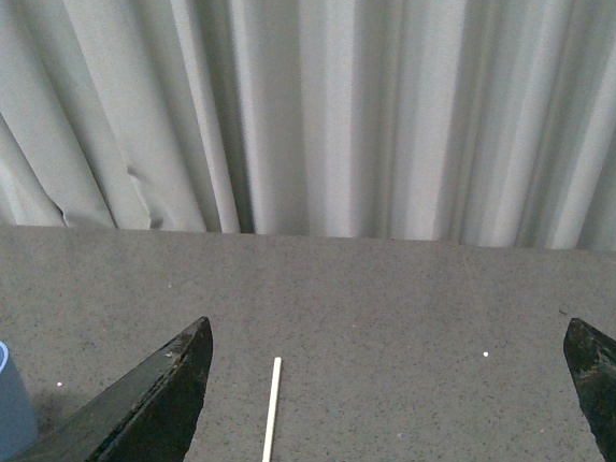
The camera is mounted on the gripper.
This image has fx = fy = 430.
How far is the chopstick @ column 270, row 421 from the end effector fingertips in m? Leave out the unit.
0.341
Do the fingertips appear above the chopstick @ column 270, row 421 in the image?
yes
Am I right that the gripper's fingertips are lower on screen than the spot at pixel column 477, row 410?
no
